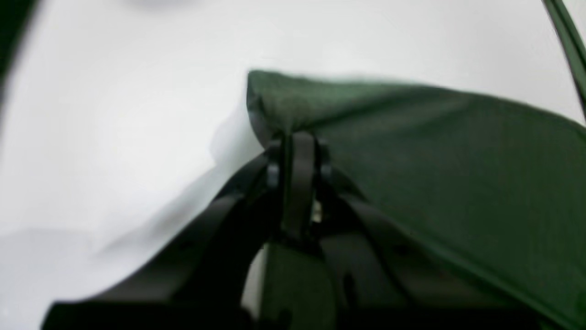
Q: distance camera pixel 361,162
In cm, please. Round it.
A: 17cm
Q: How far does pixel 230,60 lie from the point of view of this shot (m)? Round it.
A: 0.16m
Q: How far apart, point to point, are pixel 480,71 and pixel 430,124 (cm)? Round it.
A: 11cm
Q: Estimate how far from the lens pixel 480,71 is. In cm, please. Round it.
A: 24cm
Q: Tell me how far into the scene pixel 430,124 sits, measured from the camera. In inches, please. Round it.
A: 8in
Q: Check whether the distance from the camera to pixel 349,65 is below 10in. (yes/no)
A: yes
